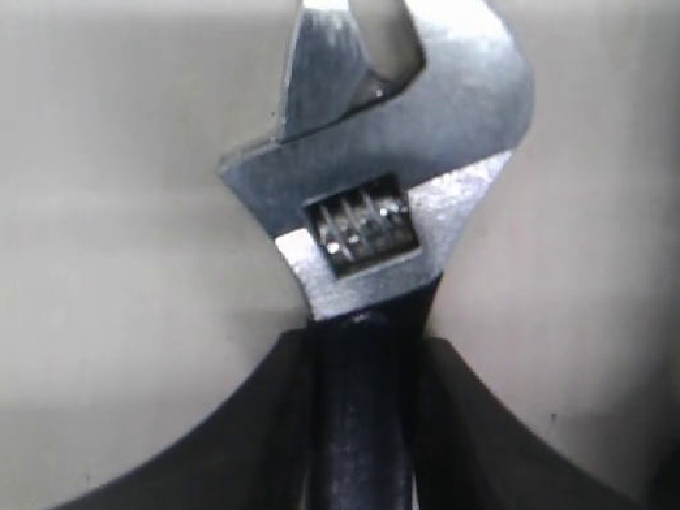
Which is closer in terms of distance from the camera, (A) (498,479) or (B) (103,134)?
(A) (498,479)

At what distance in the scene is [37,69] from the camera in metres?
0.10

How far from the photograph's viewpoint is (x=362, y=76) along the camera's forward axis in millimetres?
97

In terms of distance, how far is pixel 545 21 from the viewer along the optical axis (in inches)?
3.86

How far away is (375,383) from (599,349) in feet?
0.16

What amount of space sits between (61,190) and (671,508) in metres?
0.13

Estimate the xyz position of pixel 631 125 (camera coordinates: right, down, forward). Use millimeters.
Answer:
(48, -21, 105)

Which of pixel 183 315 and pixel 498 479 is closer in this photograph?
pixel 498 479

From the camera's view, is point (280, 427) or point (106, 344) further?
point (106, 344)

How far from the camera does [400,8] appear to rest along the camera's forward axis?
0.10 meters

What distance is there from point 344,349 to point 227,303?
2.2 cm

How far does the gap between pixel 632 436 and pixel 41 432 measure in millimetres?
112

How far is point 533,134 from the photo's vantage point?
104mm

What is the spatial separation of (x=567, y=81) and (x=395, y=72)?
0.090 ft

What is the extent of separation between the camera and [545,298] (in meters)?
0.12

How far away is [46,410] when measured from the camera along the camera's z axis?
0.12 metres

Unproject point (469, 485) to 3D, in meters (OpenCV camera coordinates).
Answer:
(0.014, 0.024, 0.070)

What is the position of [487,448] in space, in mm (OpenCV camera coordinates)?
(18, 23, 78)

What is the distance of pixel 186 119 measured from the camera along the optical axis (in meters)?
0.10

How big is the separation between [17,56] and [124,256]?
0.114ft

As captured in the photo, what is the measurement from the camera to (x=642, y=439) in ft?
0.42
